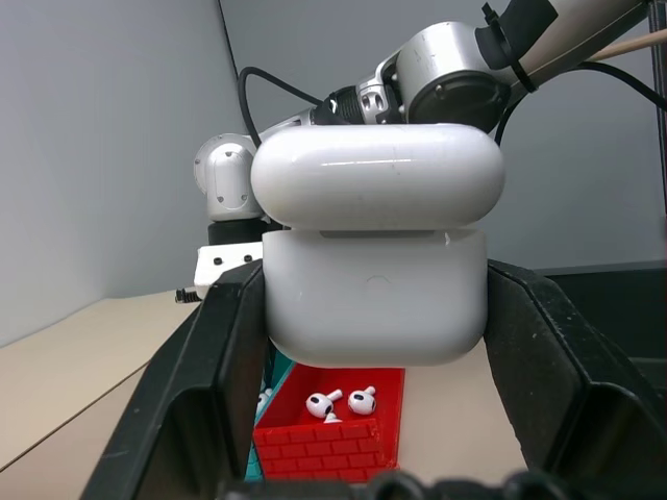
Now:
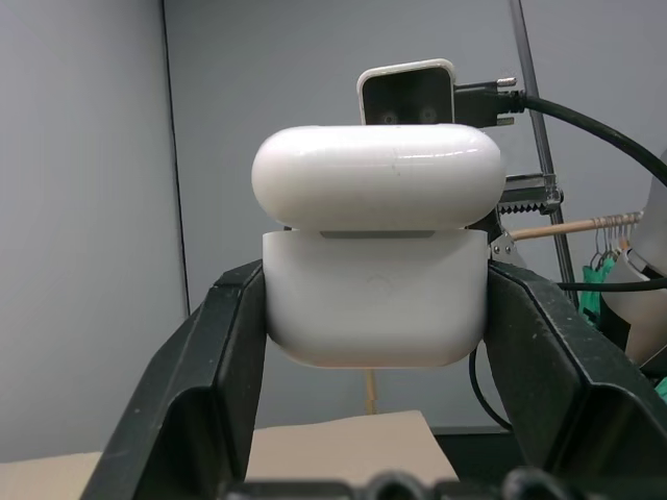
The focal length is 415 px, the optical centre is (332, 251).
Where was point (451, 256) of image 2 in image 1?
moved
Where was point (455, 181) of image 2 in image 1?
moved
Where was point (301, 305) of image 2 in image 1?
moved
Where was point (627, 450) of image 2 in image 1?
on the gripper
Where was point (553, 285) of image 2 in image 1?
on the gripper
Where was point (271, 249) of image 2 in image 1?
moved
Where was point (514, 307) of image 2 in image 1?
on the gripper
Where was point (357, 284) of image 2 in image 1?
moved
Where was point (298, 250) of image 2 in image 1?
moved
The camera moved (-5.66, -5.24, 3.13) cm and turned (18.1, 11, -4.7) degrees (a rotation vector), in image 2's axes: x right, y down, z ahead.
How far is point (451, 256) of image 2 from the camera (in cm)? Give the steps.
Same point in image 1: it moved, so can't triangulate
Estimated depth ≈ 8.9 cm
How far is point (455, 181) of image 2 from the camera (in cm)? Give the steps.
Same point in image 1: it moved, so can't triangulate
Estimated depth ≈ 7.8 cm
